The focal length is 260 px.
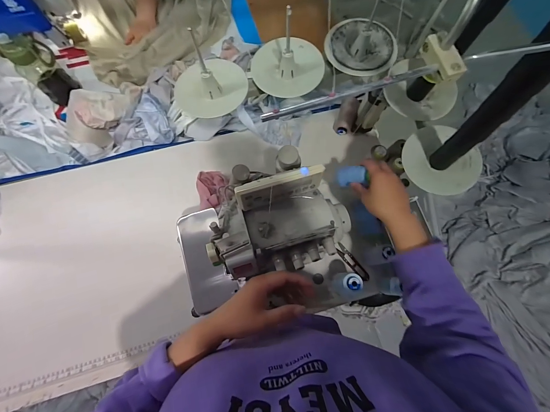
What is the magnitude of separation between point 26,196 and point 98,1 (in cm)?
72.9

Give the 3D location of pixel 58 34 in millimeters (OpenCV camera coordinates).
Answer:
(-649, -514, 776)

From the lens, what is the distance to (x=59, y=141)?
793mm

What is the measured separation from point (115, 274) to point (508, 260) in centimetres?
173.0

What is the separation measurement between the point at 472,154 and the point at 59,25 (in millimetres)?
1191

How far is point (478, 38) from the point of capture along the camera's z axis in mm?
358

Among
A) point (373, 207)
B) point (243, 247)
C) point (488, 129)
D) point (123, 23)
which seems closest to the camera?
point (488, 129)

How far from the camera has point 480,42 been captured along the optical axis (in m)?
0.357

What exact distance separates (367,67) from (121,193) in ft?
2.369

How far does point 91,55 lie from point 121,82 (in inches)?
8.08

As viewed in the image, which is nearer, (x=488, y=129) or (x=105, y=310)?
(x=488, y=129)

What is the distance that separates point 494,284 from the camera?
1296 mm

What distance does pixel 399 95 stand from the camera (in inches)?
18.51

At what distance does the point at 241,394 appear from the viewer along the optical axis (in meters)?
0.266

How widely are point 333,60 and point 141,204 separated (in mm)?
666

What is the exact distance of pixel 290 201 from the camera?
19.10 inches

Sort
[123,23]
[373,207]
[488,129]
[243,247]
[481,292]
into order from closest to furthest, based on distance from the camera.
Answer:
[488,129] < [243,247] < [373,207] < [123,23] < [481,292]

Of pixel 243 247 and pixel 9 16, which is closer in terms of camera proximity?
pixel 243 247

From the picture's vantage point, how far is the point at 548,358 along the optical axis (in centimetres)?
120.6

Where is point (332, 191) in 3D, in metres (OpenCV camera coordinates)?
(0.162, -0.041, 0.727)

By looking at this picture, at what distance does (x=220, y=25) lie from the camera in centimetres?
90.8

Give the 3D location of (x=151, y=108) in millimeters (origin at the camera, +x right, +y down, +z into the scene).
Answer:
(-368, -291, 770)

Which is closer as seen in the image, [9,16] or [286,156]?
[286,156]
